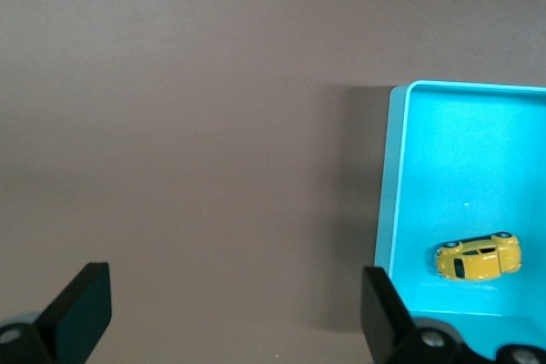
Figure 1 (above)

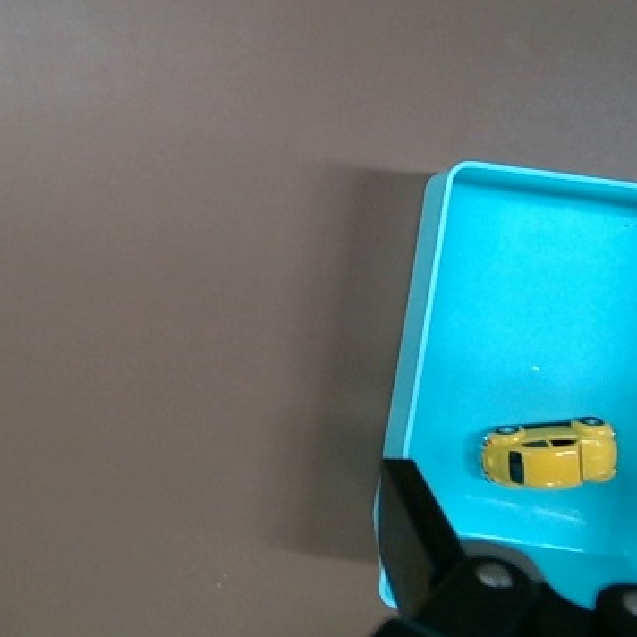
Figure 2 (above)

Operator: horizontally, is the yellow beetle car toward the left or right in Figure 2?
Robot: right
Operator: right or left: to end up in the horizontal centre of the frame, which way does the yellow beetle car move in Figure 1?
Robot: left
